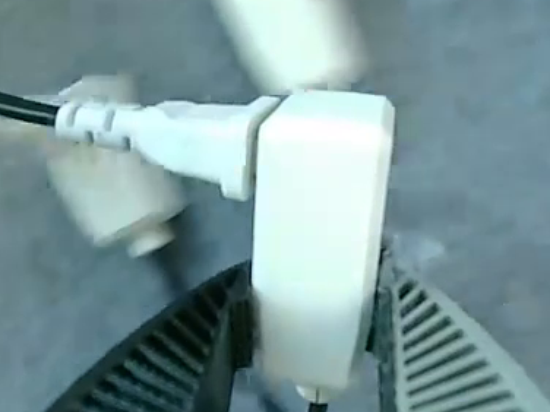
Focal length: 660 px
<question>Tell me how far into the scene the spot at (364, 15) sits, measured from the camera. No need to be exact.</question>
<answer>I'd say 0.17 meters.</answer>
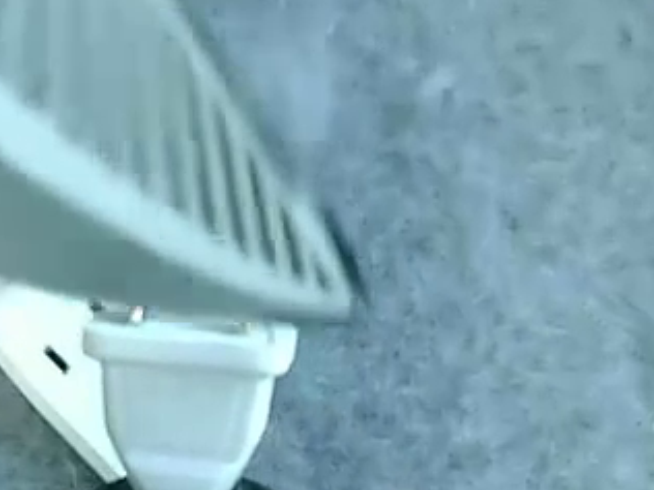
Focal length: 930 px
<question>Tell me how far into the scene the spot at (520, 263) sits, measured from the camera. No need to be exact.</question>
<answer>I'd say 0.21 meters.</answer>
